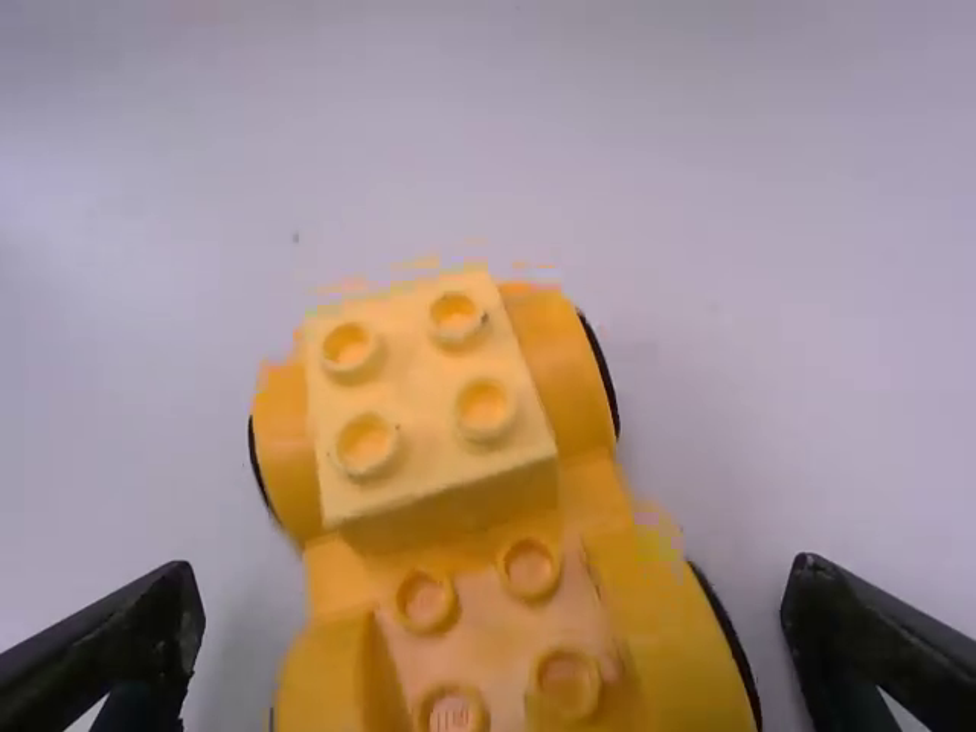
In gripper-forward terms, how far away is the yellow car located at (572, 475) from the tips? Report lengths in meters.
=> Roughly 0.007m
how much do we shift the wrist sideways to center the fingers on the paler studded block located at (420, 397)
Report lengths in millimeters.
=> 10mm to the left
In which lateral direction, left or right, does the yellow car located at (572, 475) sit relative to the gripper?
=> Right
